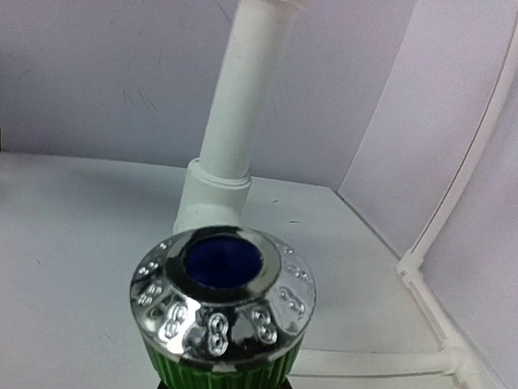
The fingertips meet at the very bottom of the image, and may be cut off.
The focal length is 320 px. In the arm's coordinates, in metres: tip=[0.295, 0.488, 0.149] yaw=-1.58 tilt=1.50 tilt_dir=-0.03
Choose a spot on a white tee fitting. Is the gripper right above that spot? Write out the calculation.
White tee fitting: at (216, 189)
Where the gripper would land: (229, 380)
Offset right in the picture ≈ -0.014 m
Offset up in the picture ≈ 0.083 m
Picture right, in the arm's axes = (cos(yaw), sin(yaw)) = (cos(-1.58), sin(-1.58)) = (-0.009, -1.000)
Picture up, in the arm's axes = (-sin(yaw), cos(yaw)) = (1.000, -0.009)
Move = offset right × picture right + offset up × picture up = -0.014 × (-0.009, -1.000) + 0.083 × (1.000, -0.009) = (0.083, 0.013) m
Goal = tip + move = (0.295, 0.488) + (0.083, 0.013) = (0.378, 0.501) m
Distance to move = √(0.083² + 0.013²) = 0.084 m
Lined up (within 0.02 m)? 0.084 ≥ 0.02, so no
